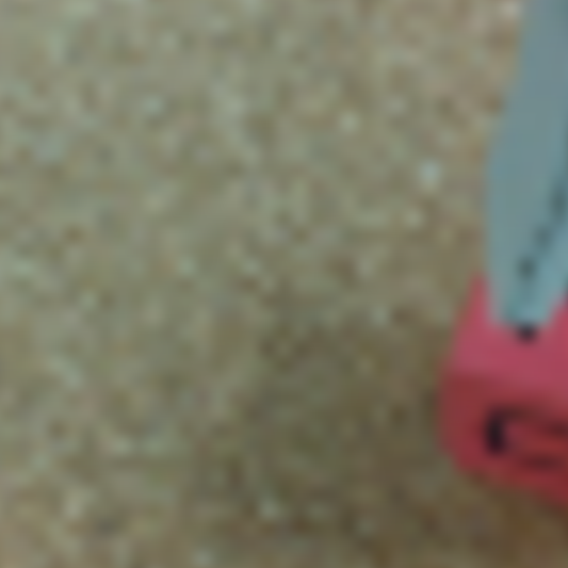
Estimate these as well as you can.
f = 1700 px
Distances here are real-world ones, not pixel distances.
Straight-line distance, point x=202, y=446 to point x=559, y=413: 6.5cm.
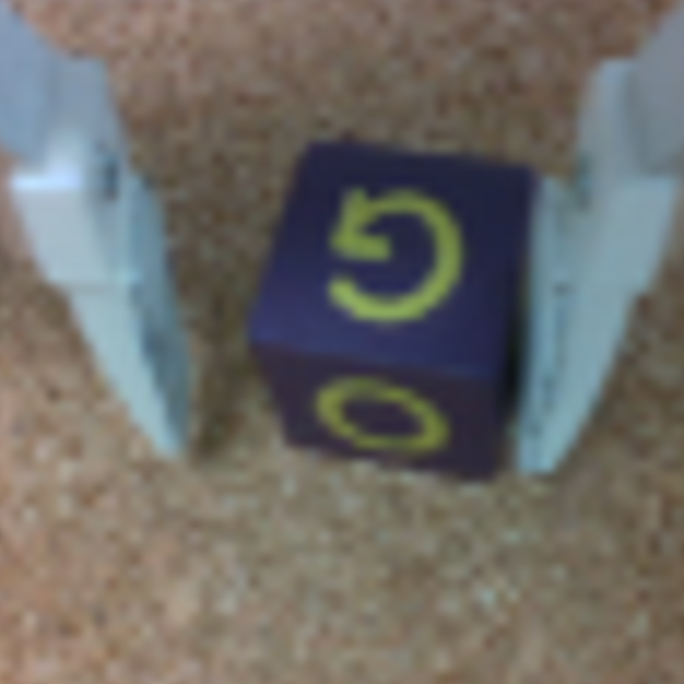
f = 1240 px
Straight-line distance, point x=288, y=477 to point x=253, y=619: 2.3cm.
